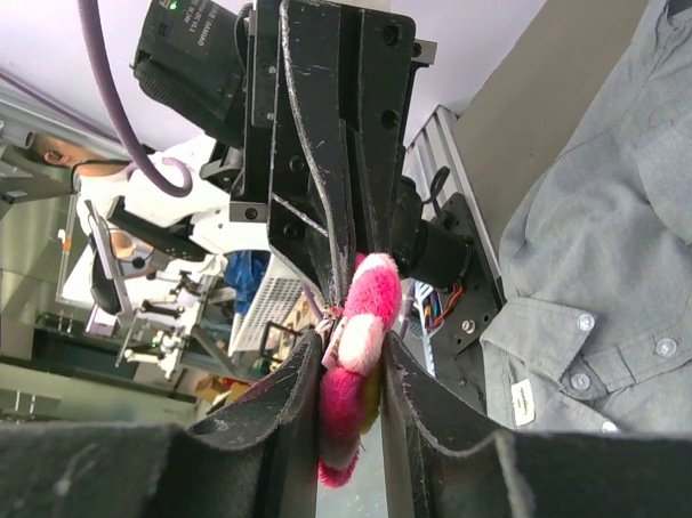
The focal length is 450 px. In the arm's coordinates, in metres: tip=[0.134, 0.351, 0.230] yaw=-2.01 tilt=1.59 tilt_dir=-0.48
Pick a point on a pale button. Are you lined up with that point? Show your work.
Pale button: pixel (666, 347)
Where the gripper would land if lowered vertically: (354, 338)
Offset right in the image ≈ 0.008 m
Offset up in the image ≈ 0.063 m (measured parallel to the ground, though from here the point appears below the landing spot)
Image right, in the arm's axes = (cos(yaw), sin(yaw)) = (cos(-2.01), sin(-2.01)) = (-0.425, -0.905)
Image up, in the arm's axes = (-sin(yaw), cos(yaw)) = (0.905, -0.425)
Move = offset right × image right + offset up × image up = 0.008 × (-0.425, -0.905) + 0.063 × (0.905, -0.425) = (0.054, -0.034) m
Goal = tip + move = (0.134, 0.351) + (0.054, -0.034) = (0.188, 0.317) m
Distance to move = √(0.054² + (-0.034)²) = 0.064 m
Lined up (within 0.02 m)? 0.064 ≥ 0.02, so no
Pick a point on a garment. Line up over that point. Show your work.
Garment: pixel (608, 339)
Where the gripper would land if lowered vertically: (354, 338)
Offset right in the image ≈ -0.022 m (measured parallel to the ground, though from here the point appears right of the landing spot)
Offset up in the image ≈ 0.088 m
Image right, in the arm's axes = (cos(yaw), sin(yaw)) = (cos(-2.01), sin(-2.01)) = (-0.425, -0.905)
Image up, in the arm's axes = (-sin(yaw), cos(yaw)) = (0.905, -0.425)
Move = offset right × image right + offset up × image up = -0.022 × (-0.425, -0.905) + 0.088 × (0.905, -0.425) = (0.089, -0.017) m
Goal = tip + move = (0.134, 0.351) + (0.089, -0.017) = (0.223, 0.334) m
Distance to move = √(0.089² + (-0.017)²) = 0.091 m
Lined up already (within 0.02 m)? 0.091 ≥ 0.02, so no
